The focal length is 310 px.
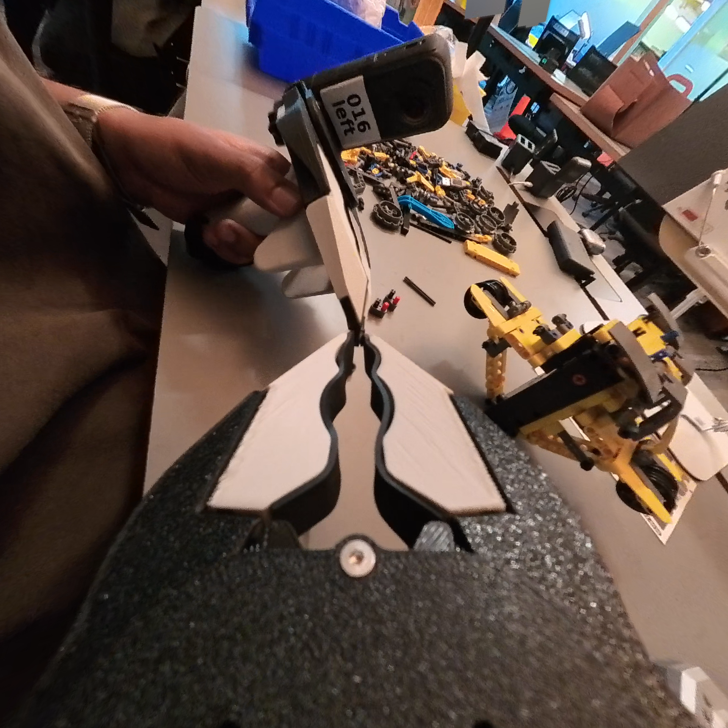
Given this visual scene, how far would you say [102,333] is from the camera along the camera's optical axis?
17.5 cm

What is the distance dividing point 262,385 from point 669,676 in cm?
31.3

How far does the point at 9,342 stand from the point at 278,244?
12.4 centimetres

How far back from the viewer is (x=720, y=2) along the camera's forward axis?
370.4cm

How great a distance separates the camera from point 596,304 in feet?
1.660

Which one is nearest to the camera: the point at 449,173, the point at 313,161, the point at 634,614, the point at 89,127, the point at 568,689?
the point at 568,689

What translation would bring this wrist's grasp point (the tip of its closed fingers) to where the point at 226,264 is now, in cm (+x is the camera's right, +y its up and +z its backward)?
(-10.9, 6.5, -9.1)

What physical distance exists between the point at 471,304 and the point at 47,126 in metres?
0.283

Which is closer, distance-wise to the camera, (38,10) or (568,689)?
(568,689)

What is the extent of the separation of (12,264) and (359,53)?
1.761 ft

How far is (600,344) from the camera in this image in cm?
19.6

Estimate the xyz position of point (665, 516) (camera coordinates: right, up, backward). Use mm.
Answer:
(187, -94, -189)

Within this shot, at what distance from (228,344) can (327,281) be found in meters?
0.085

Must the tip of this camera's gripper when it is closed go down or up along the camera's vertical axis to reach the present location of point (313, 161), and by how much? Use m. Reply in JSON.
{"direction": "up", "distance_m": 0.085}

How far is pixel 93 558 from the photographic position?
14.9 cm

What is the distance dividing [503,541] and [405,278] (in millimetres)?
298

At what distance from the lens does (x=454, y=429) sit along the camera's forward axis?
0.083m

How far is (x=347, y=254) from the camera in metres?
0.153

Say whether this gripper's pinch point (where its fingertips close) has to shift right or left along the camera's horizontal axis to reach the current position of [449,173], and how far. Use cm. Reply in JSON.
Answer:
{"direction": "right", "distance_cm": 14.5}

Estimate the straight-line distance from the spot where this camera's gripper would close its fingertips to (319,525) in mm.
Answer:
114

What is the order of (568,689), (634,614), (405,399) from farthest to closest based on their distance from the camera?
(634,614)
(405,399)
(568,689)

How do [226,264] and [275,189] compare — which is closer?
[275,189]

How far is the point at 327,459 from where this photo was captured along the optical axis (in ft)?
0.243

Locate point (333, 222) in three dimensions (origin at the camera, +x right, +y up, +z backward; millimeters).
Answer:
(-15, 70, -150)

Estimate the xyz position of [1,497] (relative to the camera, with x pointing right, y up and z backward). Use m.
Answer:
(-0.151, -0.056, -0.127)

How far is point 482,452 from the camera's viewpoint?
7.6cm

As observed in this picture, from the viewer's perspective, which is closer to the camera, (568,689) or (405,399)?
(568,689)
